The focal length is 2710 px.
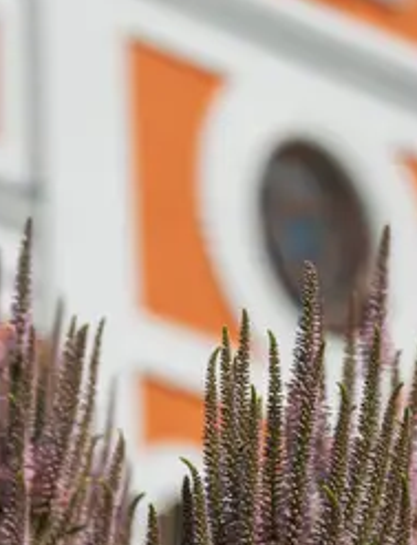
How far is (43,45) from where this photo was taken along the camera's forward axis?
1523cm

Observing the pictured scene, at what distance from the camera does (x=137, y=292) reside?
15277 millimetres

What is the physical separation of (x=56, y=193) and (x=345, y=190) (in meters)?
2.72

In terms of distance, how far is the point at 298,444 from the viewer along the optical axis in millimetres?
4865

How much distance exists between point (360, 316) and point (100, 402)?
782 centimetres

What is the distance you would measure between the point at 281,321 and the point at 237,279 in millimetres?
381

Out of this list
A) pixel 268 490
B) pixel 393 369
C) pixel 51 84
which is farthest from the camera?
pixel 51 84

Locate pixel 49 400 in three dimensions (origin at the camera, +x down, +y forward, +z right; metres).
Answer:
(0.27, 5.84, -0.34)

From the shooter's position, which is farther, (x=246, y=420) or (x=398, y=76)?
(x=398, y=76)

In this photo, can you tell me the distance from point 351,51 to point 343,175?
0.84 metres

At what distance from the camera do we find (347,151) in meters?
17.1

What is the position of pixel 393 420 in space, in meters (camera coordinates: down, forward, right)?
(0.27, 5.01, 0.34)

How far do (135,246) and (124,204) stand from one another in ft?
0.81

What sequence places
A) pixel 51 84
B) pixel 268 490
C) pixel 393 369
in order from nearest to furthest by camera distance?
pixel 268 490 → pixel 393 369 → pixel 51 84

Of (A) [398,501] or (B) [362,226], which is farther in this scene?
(B) [362,226]

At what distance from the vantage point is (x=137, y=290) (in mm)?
15276

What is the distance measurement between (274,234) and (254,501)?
462 inches

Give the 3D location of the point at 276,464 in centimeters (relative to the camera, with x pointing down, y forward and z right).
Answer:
(34, 489, 12)

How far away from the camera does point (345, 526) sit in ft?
15.9

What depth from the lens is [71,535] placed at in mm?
5788

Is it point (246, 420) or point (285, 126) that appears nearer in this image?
point (246, 420)

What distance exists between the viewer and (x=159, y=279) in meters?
15.5

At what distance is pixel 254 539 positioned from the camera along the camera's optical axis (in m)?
4.85
